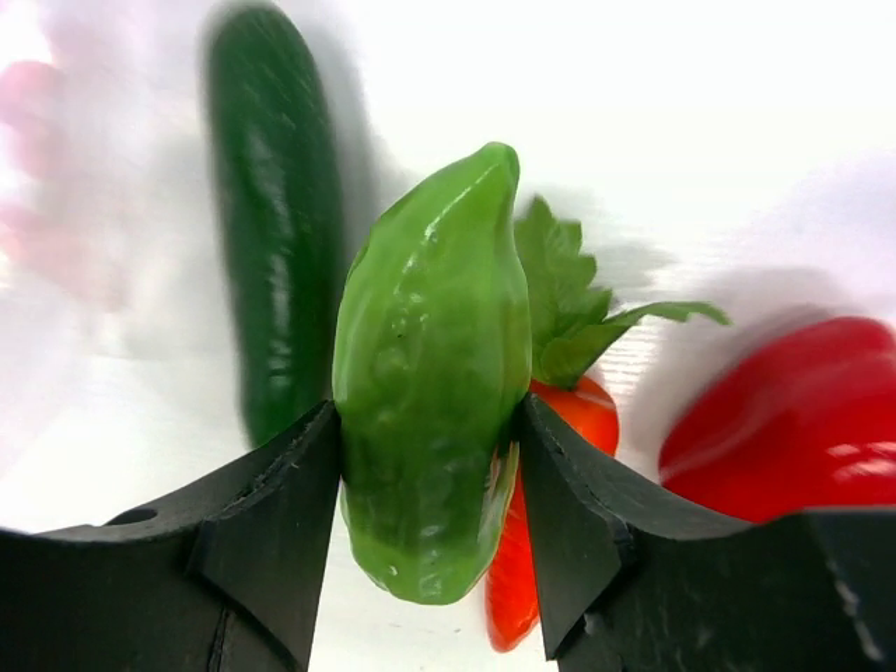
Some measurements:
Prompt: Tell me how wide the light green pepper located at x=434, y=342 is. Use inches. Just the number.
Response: 1.9

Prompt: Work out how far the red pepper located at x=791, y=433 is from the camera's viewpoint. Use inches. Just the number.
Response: 6.4

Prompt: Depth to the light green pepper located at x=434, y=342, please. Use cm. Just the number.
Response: 11.7

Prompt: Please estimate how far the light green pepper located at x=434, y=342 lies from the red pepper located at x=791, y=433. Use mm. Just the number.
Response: 118

